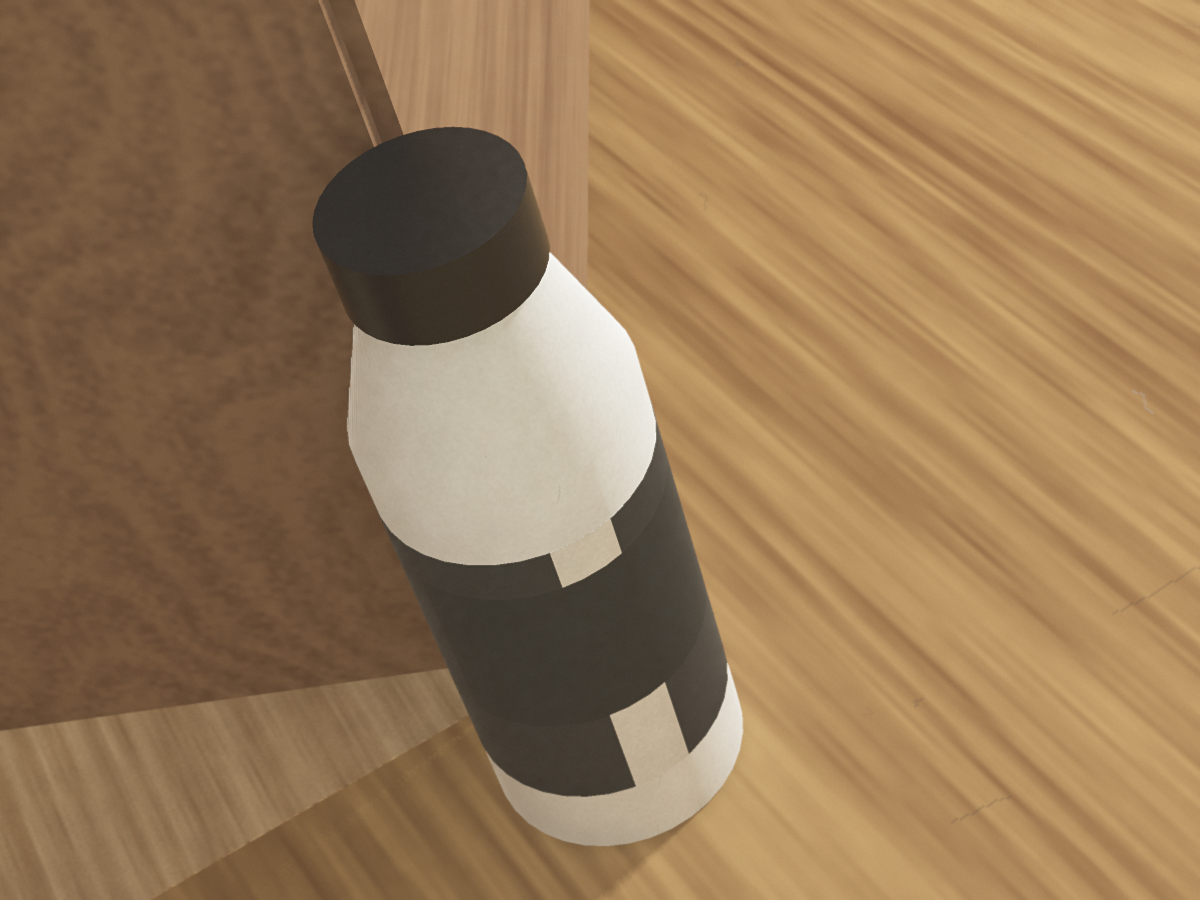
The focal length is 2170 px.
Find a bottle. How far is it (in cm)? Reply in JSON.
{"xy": [527, 491], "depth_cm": 30.3}
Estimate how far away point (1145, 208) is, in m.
0.443
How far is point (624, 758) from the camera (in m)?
0.349
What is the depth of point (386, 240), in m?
0.287
